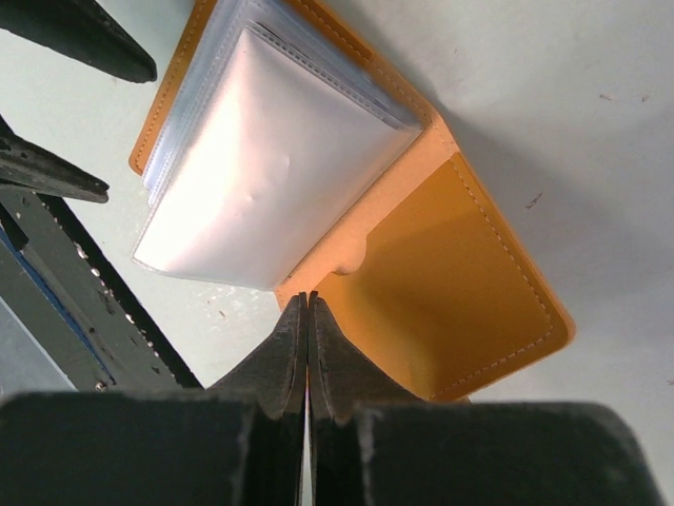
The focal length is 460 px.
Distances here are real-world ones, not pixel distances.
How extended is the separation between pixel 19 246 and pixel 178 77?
18.9 centimetres

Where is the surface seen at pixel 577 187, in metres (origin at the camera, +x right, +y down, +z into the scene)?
(0.069, -0.019, 0.135)

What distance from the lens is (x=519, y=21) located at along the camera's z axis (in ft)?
0.397

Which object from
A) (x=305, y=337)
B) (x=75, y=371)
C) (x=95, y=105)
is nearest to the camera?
(x=305, y=337)

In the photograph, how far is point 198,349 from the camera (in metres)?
0.252

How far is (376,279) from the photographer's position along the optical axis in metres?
0.153

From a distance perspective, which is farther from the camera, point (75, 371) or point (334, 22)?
point (75, 371)

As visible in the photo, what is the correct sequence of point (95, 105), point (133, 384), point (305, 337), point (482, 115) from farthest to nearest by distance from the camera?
1. point (133, 384)
2. point (95, 105)
3. point (482, 115)
4. point (305, 337)

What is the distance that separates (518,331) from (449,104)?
6.8cm

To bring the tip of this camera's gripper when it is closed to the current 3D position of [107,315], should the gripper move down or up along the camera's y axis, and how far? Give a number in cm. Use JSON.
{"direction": "down", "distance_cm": 2.2}

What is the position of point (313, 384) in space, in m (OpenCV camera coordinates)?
(-0.004, 0.024, 0.081)

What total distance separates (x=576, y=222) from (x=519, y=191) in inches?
0.75

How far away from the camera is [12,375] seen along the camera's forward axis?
37.9 centimetres

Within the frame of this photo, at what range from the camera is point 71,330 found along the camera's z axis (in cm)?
29.0

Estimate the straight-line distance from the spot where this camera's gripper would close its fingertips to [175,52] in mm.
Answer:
102

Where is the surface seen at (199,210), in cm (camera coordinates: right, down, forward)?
(-4.5, -1.4, 14.7)

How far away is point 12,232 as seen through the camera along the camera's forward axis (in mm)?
267

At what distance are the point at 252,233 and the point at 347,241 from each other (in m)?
0.033

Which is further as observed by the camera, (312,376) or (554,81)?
(554,81)

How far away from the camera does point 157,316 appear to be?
0.830 ft

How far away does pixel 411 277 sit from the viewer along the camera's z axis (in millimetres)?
143

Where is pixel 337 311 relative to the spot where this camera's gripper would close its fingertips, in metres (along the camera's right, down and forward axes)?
(0.010, 0.004, 0.017)

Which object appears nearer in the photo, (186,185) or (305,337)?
(305,337)

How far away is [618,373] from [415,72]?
0.395 feet

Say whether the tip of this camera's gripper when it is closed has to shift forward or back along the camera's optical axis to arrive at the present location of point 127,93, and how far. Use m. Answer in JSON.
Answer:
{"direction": "forward", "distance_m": 0.036}

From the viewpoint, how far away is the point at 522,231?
0.482ft

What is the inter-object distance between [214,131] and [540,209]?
0.102 metres
